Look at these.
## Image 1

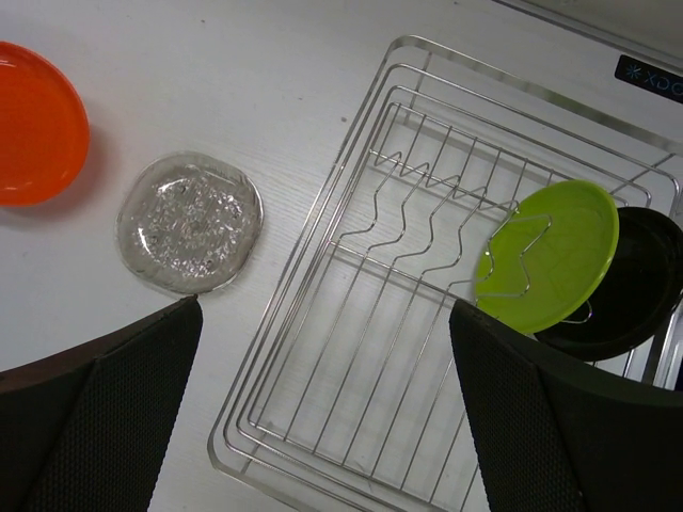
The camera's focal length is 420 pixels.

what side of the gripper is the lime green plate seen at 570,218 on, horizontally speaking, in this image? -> right
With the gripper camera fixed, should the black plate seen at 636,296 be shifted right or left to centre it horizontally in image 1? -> left
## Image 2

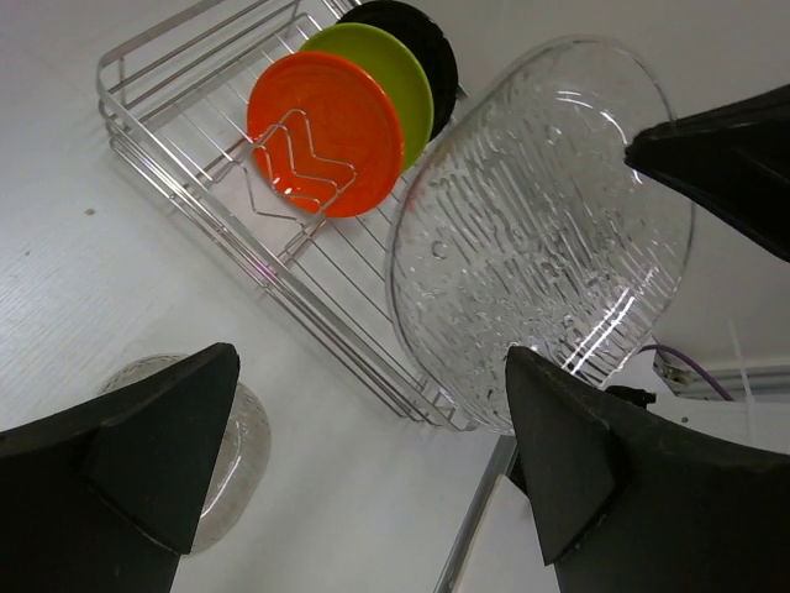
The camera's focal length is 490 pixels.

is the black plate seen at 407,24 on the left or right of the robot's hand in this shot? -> right
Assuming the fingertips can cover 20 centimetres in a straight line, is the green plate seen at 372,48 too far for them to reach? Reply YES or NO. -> YES
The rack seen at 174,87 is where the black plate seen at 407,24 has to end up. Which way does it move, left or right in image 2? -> left
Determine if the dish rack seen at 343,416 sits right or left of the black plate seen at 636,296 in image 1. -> left
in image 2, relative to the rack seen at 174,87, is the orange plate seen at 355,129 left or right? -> right
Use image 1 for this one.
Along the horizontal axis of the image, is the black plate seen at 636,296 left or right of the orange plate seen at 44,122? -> right
